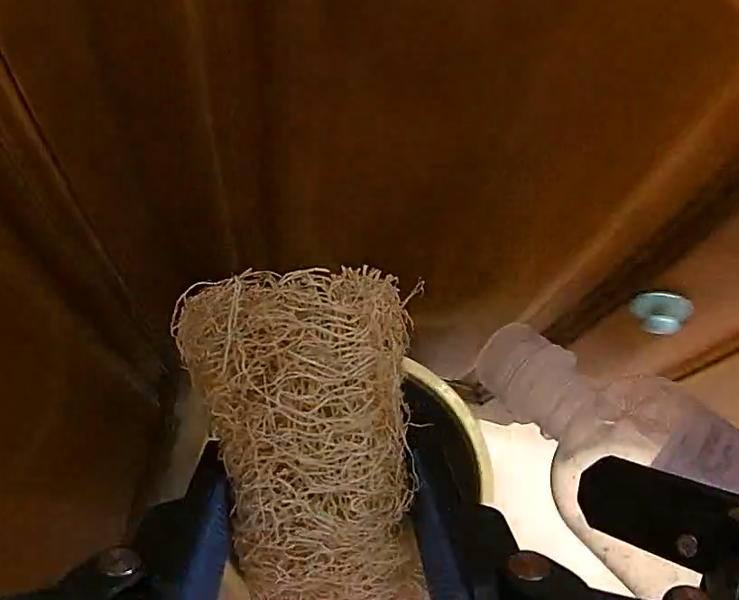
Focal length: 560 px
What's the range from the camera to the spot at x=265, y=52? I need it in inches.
Approx. 8.8 inches
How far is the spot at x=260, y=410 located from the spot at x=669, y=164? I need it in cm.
Approx. 21.1 centimetres
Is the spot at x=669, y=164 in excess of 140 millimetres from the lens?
Yep
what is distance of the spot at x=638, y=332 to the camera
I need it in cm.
Approx. 35.1 centimetres
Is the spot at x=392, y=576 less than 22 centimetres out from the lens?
Yep
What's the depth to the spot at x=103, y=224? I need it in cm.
Approx. 30.3 centimetres
